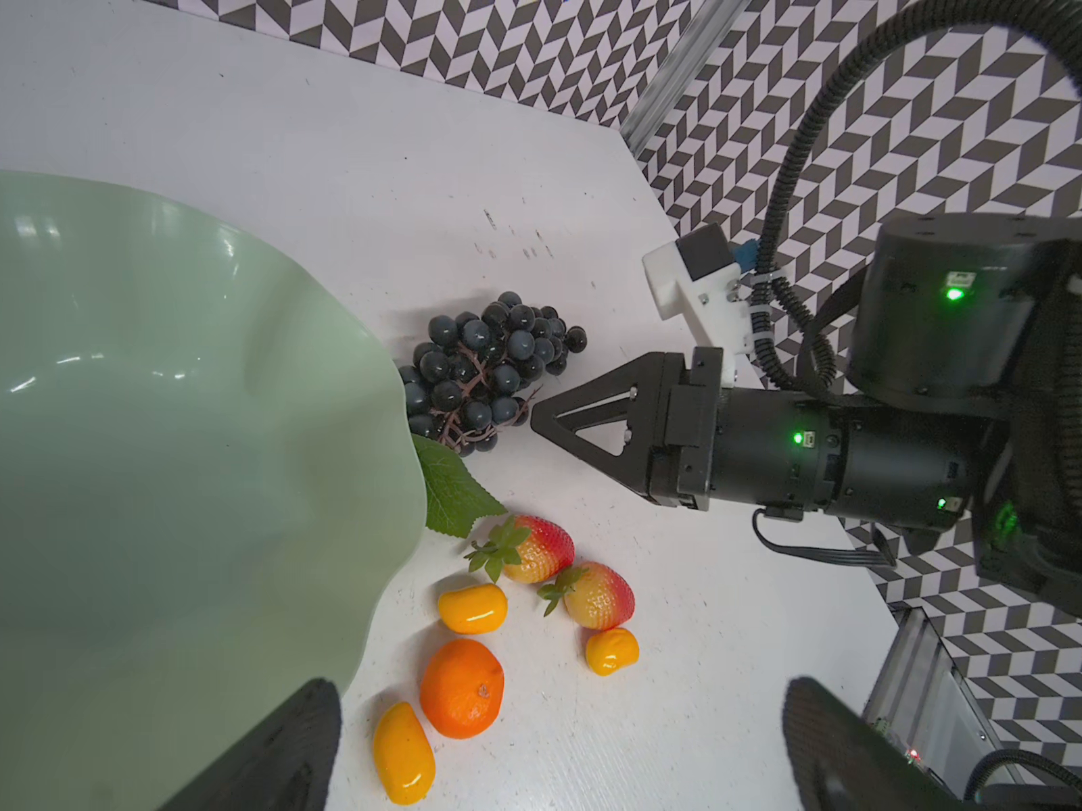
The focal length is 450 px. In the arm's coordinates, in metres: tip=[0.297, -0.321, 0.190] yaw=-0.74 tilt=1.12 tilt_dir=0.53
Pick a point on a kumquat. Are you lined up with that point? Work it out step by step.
Kumquat: at (404, 751)
Spot straight below the gripper: (350, 711)
Error right in the image ~ 0.022 m
Error up in the image ~ -0.015 m
Image right, in the arm's axes = (cos(yaw), sin(yaw)) = (cos(-0.74), sin(-0.74)) = (0.738, -0.674)
Image up, in the arm's axes = (-sin(yaw), cos(yaw)) = (0.674, 0.738)
Move = error right * image right + error up * image up = 0.022 * (0.738, -0.674) + (-0.015) * (0.674, 0.738) = (0.006, -0.026) m
Target = tip + move = (0.297, -0.321) + (0.006, -0.026) = (0.303, -0.347) m
Distance to move = sqrt(0.006**2 + (-0.026)**2) = 0.027 m
Lined up (within 0.02 m)? 0.027 >= 0.02, so no
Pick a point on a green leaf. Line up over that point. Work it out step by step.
Green leaf: at (456, 492)
Spot straight below the gripper: (350, 711)
Error right in the image ~ 0.031 m
Error up in the image ~ 0.098 m
Image right, in the arm's axes = (cos(yaw), sin(yaw)) = (cos(-0.74), sin(-0.74)) = (0.738, -0.674)
Image up, in the arm's axes = (-sin(yaw), cos(yaw)) = (0.674, 0.738)
Move = error right * image right + error up * image up = 0.031 * (0.738, -0.674) + 0.098 * (0.674, 0.738) = (0.089, 0.051) m
Target = tip + move = (0.297, -0.321) + (0.089, 0.051) = (0.386, -0.270) m
Distance to move = sqrt(0.089**2 + 0.051**2) = 0.103 m
Lined up before the move (within 0.02 m)? 0.103 >= 0.02, so no
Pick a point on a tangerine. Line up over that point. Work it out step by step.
Tangerine: at (461, 688)
Spot straight below the gripper: (350, 711)
Error right in the image ~ 0.043 m
Error up in the image ~ 0.008 m
Image right, in the arm's axes = (cos(yaw), sin(yaw)) = (cos(-0.74), sin(-0.74)) = (0.738, -0.674)
Image up, in the arm's axes = (-sin(yaw), cos(yaw)) = (0.674, 0.738)
Move = error right * image right + error up * image up = 0.043 * (0.738, -0.674) + 0.008 * (0.674, 0.738) = (0.037, -0.023) m
Target = tip + move = (0.297, -0.321) + (0.037, -0.023) = (0.334, -0.344) m
Distance to move = sqrt(0.037**2 + (-0.023)**2) = 0.044 m
Lined up before the move (within 0.02 m)? 0.044 >= 0.02, so no
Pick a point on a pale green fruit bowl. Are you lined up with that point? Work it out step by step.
Pale green fruit bowl: at (97, 457)
Spot straight below the gripper: (350, 711)
Error right in the image ~ -0.123 m
Error up in the image ~ 0.083 m
Image right, in the arm's axes = (cos(yaw), sin(yaw)) = (cos(-0.74), sin(-0.74)) = (0.738, -0.674)
Image up, in the arm's axes = (-sin(yaw), cos(yaw)) = (0.674, 0.738)
Move = error right * image right + error up * image up = -0.123 * (0.738, -0.674) + 0.083 * (0.674, 0.738) = (-0.035, 0.144) m
Target = tip + move = (0.297, -0.321) + (-0.035, 0.144) = (0.262, -0.177) m
Distance to move = sqrt((-0.035)**2 + 0.144**2) = 0.148 m
Lined up (within 0.02 m)? 0.148 >= 0.02, so no
